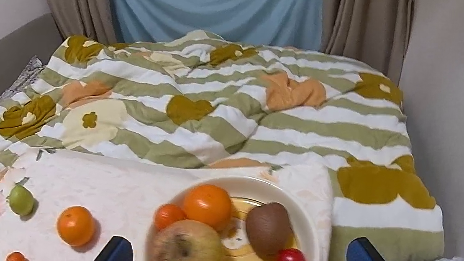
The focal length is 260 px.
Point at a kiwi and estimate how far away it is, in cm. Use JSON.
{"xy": [269, 227], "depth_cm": 27.1}
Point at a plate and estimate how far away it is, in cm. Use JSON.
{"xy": [311, 229], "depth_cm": 27.6}
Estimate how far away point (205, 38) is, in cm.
118.0
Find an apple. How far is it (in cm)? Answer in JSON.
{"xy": [189, 252], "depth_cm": 23.2}
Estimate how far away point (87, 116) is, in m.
0.790
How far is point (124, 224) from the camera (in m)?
0.330
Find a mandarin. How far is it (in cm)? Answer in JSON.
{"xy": [169, 215], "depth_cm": 28.1}
